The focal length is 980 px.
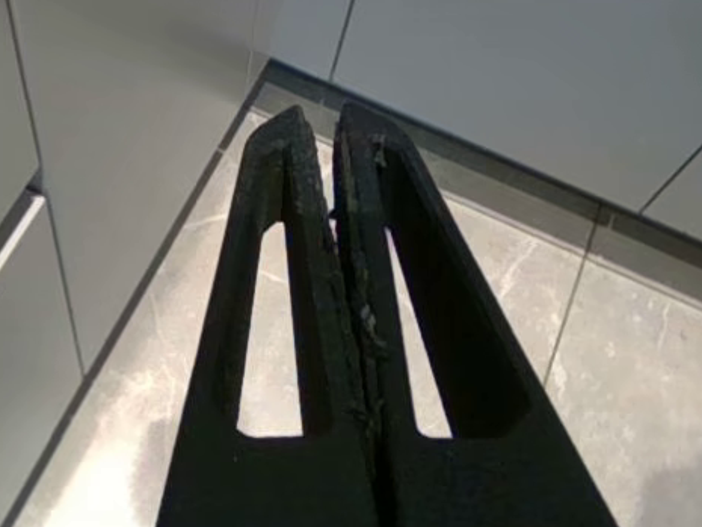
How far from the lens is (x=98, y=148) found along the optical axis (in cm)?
56.2

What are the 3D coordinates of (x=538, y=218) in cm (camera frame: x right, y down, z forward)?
(18.8, -5.0, 104.1)

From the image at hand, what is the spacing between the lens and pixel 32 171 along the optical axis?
0.48 metres

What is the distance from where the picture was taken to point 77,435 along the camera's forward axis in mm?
885

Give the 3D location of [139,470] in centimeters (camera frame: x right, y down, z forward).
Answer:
(-19.4, 18.4, 88.7)

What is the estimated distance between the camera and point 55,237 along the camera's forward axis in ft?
1.84

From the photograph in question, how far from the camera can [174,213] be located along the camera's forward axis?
84.0 cm

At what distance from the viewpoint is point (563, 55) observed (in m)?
0.81

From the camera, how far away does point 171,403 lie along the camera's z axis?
91.3cm

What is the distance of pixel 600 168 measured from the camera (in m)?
0.93

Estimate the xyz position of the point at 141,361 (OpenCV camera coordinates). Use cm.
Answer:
(-20.1, 9.1, 91.9)

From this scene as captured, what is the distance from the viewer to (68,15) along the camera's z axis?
1.404 feet
